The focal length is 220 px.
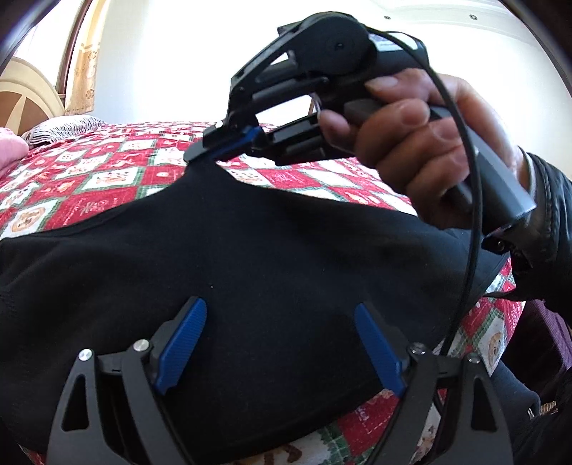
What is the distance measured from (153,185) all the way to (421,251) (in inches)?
12.10

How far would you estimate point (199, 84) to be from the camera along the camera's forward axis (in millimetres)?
1677

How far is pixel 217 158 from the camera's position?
148 millimetres

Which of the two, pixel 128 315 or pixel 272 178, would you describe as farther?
pixel 272 178

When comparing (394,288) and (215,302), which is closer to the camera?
(215,302)

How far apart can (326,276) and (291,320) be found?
0.045m

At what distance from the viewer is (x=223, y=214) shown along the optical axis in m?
0.154

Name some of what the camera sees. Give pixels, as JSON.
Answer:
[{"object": "cable", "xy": [475, 251]}]

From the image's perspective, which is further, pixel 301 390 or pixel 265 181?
pixel 265 181

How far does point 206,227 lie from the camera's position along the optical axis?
144 millimetres

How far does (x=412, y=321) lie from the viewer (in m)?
0.130

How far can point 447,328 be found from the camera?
130mm

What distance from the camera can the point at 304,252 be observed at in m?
0.156

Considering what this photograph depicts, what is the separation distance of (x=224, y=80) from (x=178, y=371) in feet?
8.182

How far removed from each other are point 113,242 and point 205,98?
7.686 feet

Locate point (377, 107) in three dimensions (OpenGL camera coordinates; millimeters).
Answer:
(52, 71, -90)

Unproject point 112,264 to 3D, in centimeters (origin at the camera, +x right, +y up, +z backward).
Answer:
(-9.9, -1.2, -10.3)

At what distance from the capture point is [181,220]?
0.141 metres
